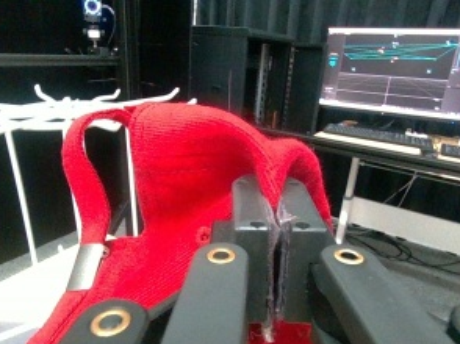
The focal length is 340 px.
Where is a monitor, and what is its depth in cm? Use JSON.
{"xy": [398, 71], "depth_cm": 144.6}
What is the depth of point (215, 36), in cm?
160.9
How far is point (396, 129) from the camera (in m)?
1.55
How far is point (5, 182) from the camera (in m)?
1.49
